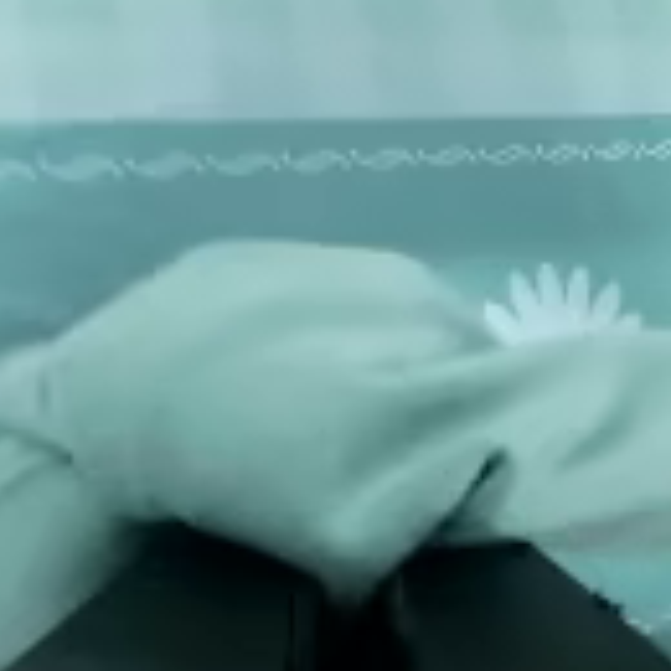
How far is the spot at pixel (x=400, y=203) to the spot at pixel (x=663, y=265)?
A) 6.2 inches
B) 3.6 inches

A) 6.2 inches

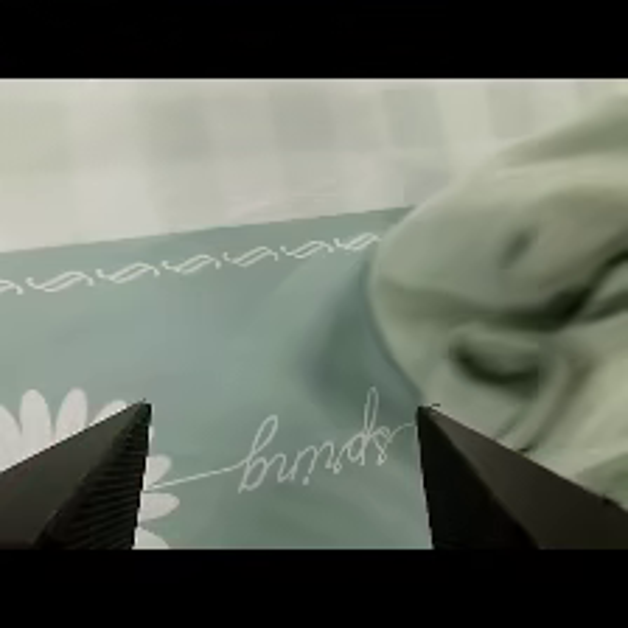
How far is the spot at pixel (x=413, y=377) to the spot at pixel (x=449, y=323)?
A) 5.1 inches
B) 2.9 inches
C) 1.7 inches
D) 1.0 inches

C) 1.7 inches

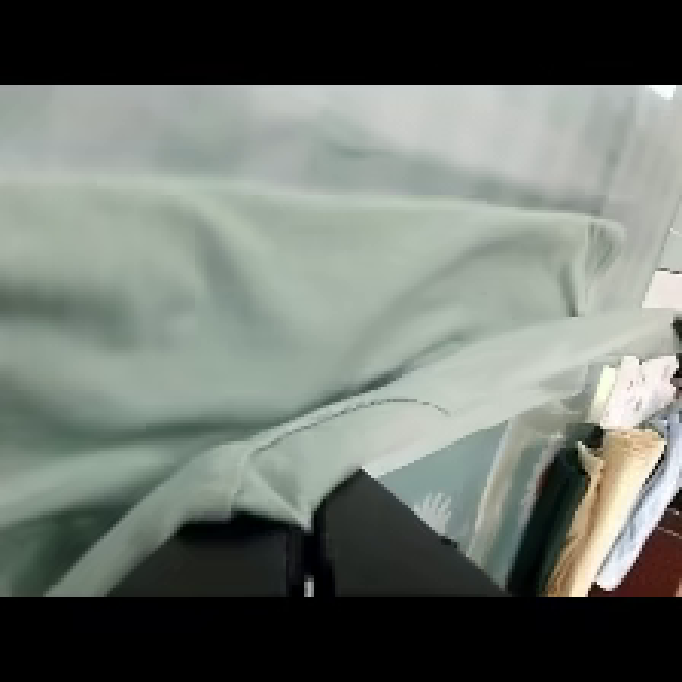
How far is the spot at pixel (x=491, y=217) to the spot at pixel (x=117, y=366)?
A) 11.0 inches
B) 15.7 inches
C) 32.1 inches
D) 22.5 inches

A) 11.0 inches

